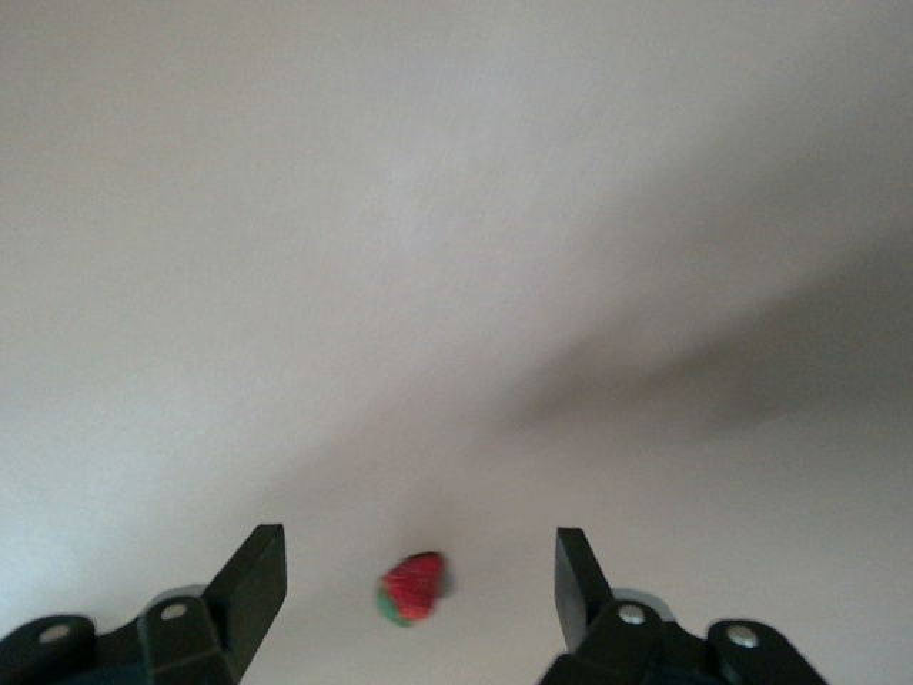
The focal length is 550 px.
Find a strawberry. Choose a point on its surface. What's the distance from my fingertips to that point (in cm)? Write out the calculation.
Where the fingertips would meet: pixel (423, 545), depth ≈ 16.4 cm
Strawberry: pixel (410, 585), depth ≈ 29.2 cm
Ahead = object depth - fingertip depth = 29.2 - 16.4 = 12.8 cm
Right of the fingertips ≈ -1.6 cm
Down from the fingertips ≈ 6.8 cm
Distance = √(ahead² + right² + down²) = √(12.8² + (-1.6)² + 6.8²) = 14.6 cm
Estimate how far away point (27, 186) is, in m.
0.310
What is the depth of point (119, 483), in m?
0.358
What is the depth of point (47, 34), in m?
0.277
